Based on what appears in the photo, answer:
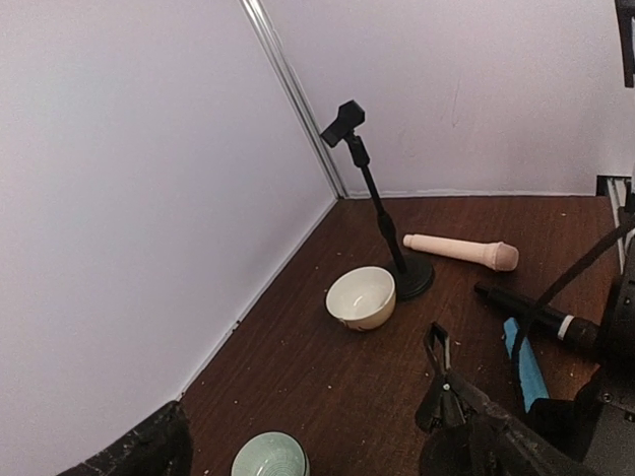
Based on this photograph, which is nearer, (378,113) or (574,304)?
(574,304)

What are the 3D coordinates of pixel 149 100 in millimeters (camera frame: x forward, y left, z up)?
(589, 333, 273)

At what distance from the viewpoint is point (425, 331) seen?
505 millimetres

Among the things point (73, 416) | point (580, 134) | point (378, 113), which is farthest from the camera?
point (378, 113)

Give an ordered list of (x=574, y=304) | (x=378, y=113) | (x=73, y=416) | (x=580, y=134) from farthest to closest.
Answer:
1. (x=378, y=113)
2. (x=580, y=134)
3. (x=73, y=416)
4. (x=574, y=304)

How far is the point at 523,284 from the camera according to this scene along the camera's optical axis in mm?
481

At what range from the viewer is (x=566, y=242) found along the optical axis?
0.50 metres

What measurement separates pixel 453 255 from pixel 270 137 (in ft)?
1.70

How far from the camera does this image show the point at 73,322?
48.2 cm

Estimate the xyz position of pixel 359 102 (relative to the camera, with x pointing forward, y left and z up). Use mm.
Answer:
(806, -102, 340)

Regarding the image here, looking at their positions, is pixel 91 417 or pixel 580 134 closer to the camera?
pixel 91 417

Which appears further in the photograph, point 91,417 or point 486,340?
point 91,417

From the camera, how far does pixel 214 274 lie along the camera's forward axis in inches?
27.99

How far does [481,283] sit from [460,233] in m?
0.17

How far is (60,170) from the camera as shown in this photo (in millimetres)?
468

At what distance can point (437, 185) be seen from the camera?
2.761 ft

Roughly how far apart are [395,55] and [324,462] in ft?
2.56

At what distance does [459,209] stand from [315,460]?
576 mm

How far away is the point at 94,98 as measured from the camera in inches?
19.84

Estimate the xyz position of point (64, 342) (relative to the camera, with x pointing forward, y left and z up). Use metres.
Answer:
(0.466, 0.442, -0.177)

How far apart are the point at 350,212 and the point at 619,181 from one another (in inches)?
26.46

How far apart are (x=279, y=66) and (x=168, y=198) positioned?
463 millimetres

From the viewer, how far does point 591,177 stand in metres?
0.58
